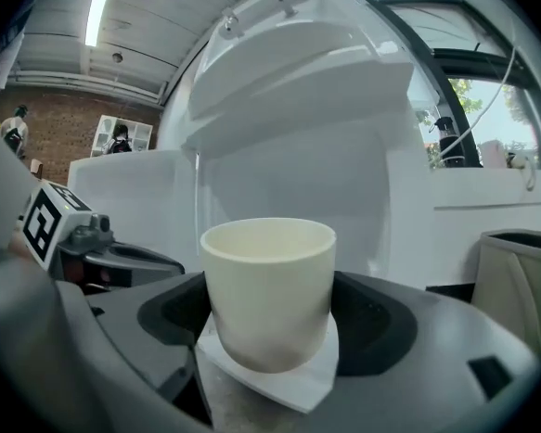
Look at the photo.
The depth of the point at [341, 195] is 13.2 cm.
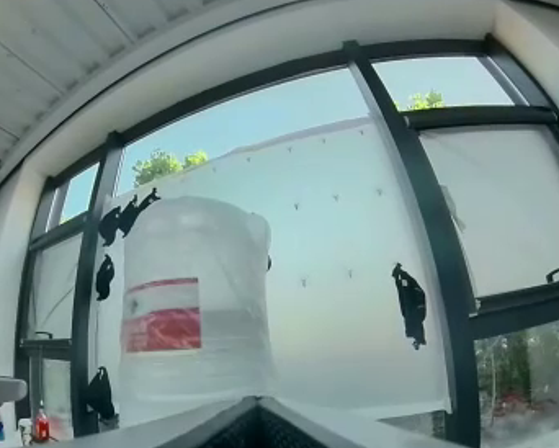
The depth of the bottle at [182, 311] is 30.7 cm.
